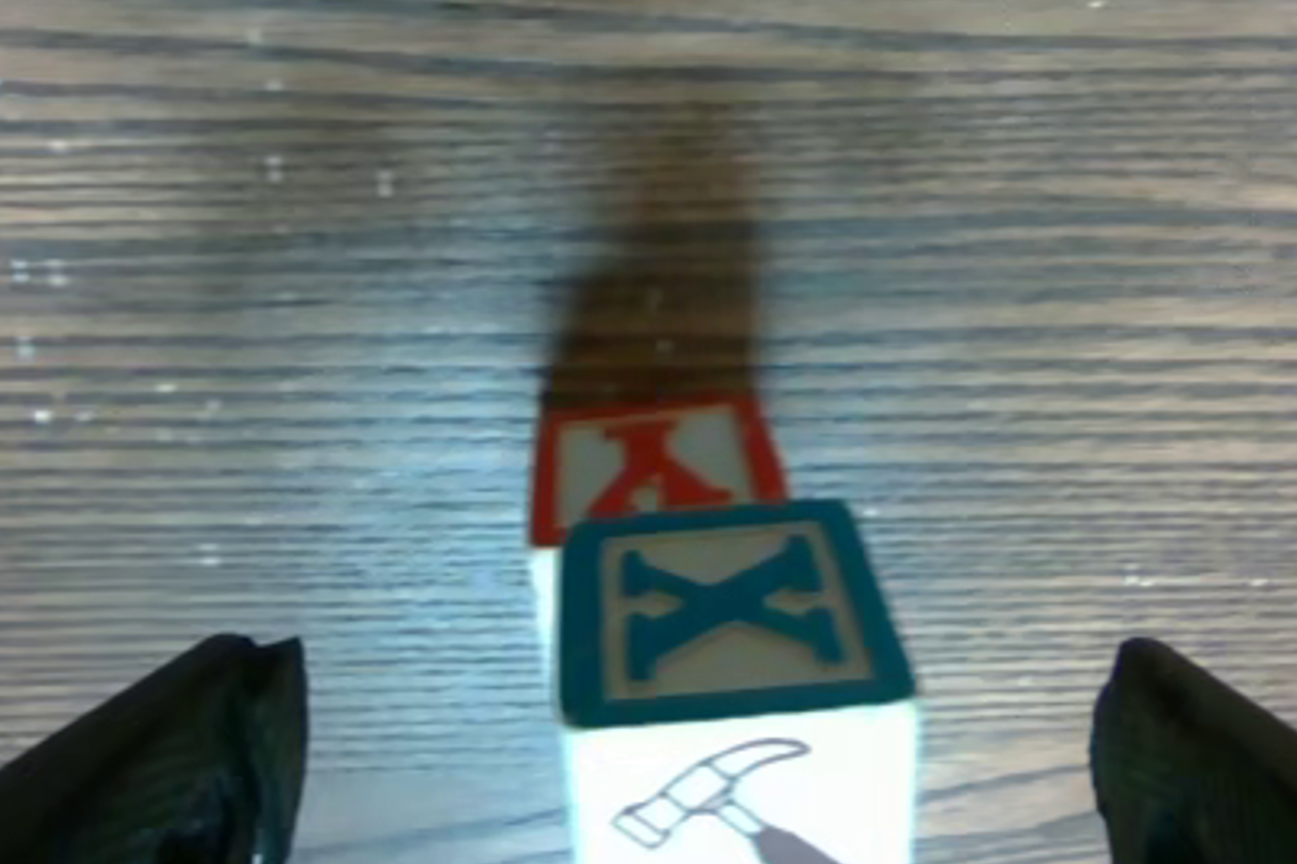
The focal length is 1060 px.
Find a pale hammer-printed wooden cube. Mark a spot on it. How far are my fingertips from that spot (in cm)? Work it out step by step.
Where the fingertips would meet: pixel (648, 699), depth ≈ 9.5 cm
Pale hammer-printed wooden cube: pixel (732, 661), depth ≈ 9.1 cm
Ahead = object depth - fingertip depth = 9.1 - 9.5 = -0.4 cm
Right of the fingertips ≈ 0.7 cm
Down from the fingertips ≈ -0.5 cm
Total distance = sqrt(ahead^2 + right^2 + down^2) = sqrt((-0.4)^2 + 0.7^2 + (-0.5)^2) = 0.9 cm
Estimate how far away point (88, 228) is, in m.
0.126
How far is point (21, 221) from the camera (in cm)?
12.5
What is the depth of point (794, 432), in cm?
14.3
